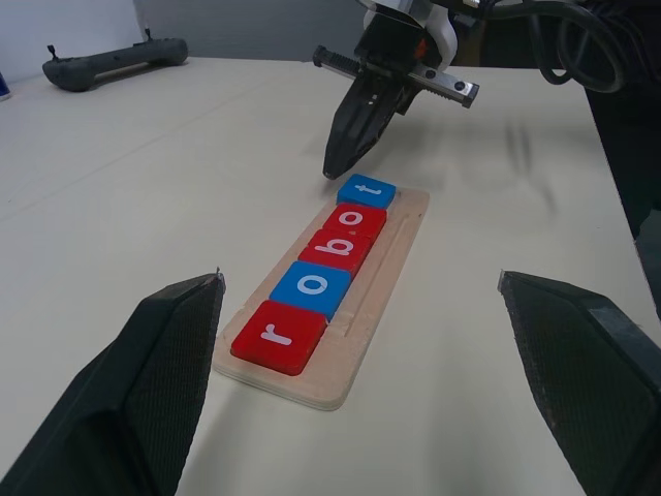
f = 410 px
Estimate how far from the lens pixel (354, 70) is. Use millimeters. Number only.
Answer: 285
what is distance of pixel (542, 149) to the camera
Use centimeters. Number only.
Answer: 33.7
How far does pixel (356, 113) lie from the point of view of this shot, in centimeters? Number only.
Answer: 26.9
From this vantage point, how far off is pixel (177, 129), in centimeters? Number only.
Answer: 41.5
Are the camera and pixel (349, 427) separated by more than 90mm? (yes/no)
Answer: Yes.
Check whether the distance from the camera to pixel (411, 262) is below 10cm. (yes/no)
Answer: No.
